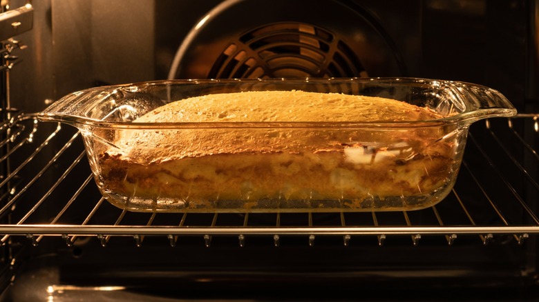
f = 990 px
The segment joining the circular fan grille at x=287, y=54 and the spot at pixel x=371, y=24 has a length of 8.8 centimetres.
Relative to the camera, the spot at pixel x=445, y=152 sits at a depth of 78.9 centimetres.
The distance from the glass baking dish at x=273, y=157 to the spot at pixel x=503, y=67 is 27.7 centimetres.
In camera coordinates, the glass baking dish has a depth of 77.1 centimetres.
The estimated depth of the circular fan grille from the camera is 95.3 centimetres.
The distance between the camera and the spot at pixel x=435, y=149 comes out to 78.4 centimetres.
